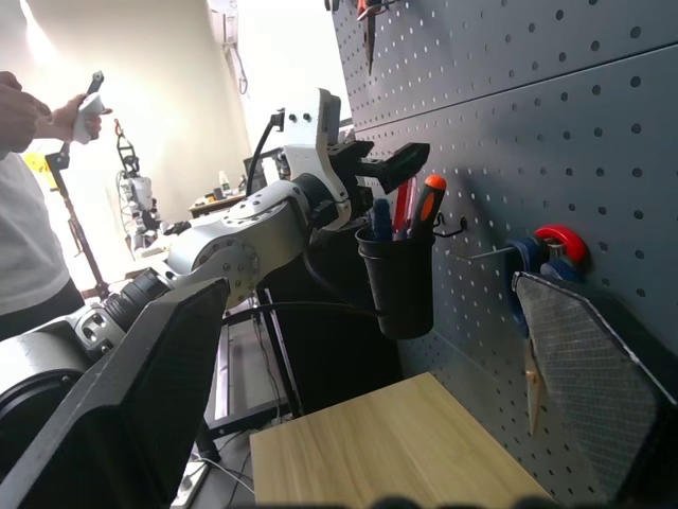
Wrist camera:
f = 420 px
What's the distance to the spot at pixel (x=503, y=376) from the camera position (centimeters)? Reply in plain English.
That's 42.2 centimetres.
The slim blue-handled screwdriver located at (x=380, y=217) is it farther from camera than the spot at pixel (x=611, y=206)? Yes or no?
Yes
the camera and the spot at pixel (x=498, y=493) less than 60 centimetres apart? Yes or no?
Yes
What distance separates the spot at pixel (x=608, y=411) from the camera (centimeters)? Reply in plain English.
Somewhere near 7.0 centimetres.
